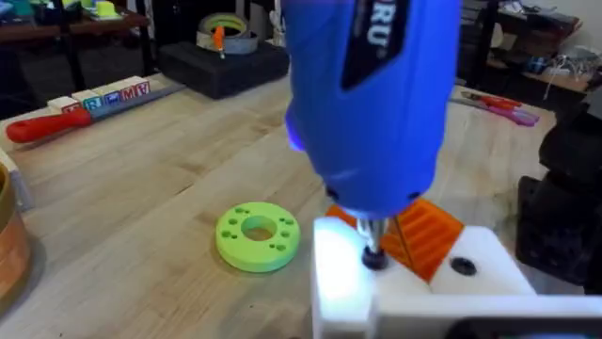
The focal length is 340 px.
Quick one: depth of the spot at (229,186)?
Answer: 44.6 cm
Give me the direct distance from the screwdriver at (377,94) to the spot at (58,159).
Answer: 48.6 cm
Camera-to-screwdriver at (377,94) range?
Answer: 10.1 cm
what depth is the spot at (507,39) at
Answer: 144.7 cm
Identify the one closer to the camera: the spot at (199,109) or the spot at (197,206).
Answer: The spot at (197,206)
